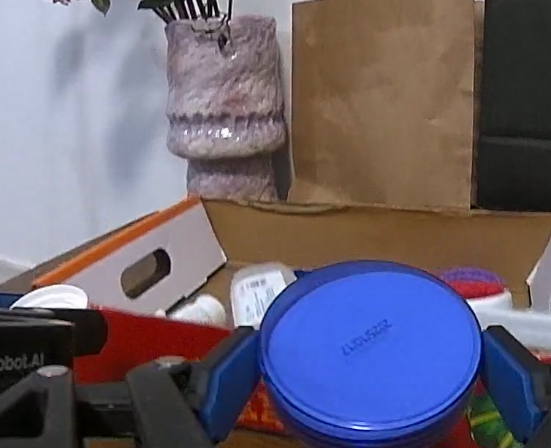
(1) Depth estimate for pixel (512, 134), please.
Solution: 0.433 m
(2) Which is more close to camera, pixel (303, 116) or pixel (64, 93)?
Solution: pixel (303, 116)
(3) Give the depth of pixel (489, 256) relative to the camera.
Solution: 0.428 m
(4) Tell me how far it is between pixel (512, 134) and pixel (64, 93).
Solution: 0.684 m
(5) Distance of pixel (289, 304) from the lens?
Solution: 0.154 m
